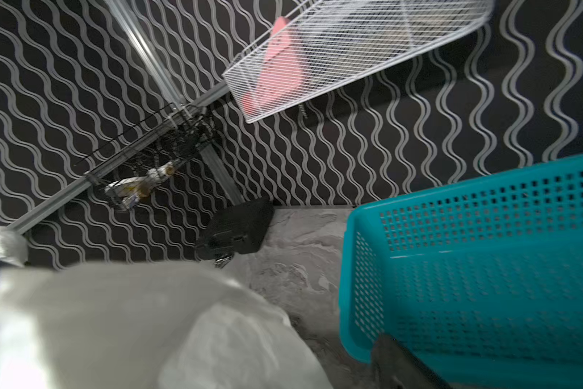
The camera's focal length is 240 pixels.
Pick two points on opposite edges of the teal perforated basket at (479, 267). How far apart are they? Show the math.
Real size ≈ 25.9 cm
Edges: (477, 178), (477, 384)
Apparent size = 384 - 178 = 206 px
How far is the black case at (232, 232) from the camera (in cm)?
78.9
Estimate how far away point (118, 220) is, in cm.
73.1
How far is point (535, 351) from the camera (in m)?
0.276
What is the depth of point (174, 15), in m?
0.665
